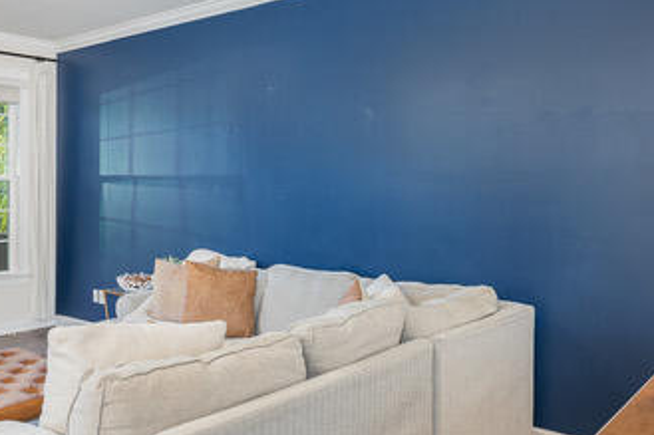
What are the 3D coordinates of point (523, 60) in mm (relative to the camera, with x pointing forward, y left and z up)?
(3384, -974, 797)

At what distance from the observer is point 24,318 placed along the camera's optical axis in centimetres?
562

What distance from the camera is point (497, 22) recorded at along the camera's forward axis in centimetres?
345

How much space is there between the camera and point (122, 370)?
1.59 metres

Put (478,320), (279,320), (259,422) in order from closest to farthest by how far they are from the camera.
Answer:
1. (259,422)
2. (478,320)
3. (279,320)

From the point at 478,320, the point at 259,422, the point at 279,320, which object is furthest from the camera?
the point at 279,320

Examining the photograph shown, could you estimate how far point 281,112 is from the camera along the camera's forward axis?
14.0 ft

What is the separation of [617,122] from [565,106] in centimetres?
24

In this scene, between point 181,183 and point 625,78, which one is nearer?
point 625,78

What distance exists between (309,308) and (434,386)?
1218 millimetres

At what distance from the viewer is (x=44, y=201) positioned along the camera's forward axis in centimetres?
567

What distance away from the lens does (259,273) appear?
13.3ft

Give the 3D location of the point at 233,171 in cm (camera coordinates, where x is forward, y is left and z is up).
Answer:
(452, 67, 33)

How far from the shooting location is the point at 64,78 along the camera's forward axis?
567 centimetres

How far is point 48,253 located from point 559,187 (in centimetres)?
443

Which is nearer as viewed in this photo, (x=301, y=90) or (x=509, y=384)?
(x=509, y=384)

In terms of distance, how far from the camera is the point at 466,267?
359 cm

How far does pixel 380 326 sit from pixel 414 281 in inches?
55.0

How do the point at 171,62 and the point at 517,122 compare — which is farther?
the point at 171,62

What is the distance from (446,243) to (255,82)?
1715 millimetres

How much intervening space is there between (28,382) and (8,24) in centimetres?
343

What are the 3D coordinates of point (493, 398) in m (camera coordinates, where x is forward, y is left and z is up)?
(2.93, -0.70, -0.78)

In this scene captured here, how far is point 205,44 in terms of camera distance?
4.63m
